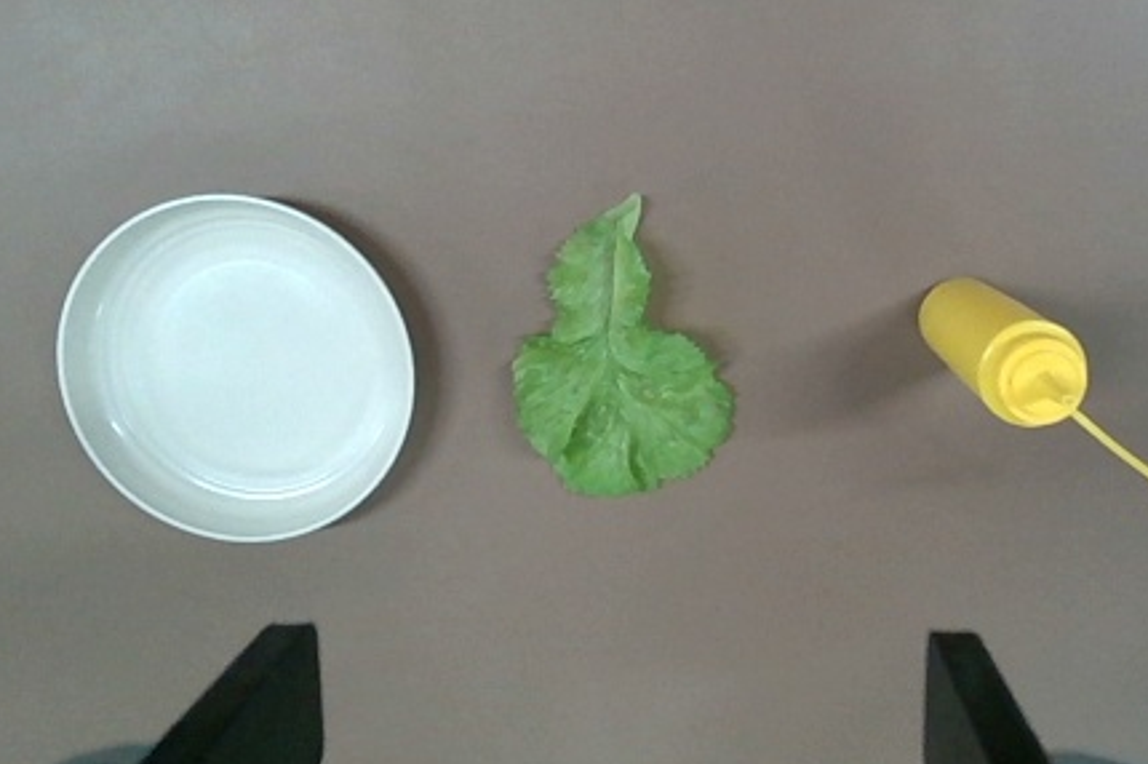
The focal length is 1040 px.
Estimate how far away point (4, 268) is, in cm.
58.5
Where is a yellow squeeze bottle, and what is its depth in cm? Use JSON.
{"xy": [1023, 361], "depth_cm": 43.6}
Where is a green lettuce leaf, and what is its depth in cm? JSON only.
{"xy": [626, 407], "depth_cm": 58.0}
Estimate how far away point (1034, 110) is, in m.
0.563
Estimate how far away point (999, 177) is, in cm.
57.0
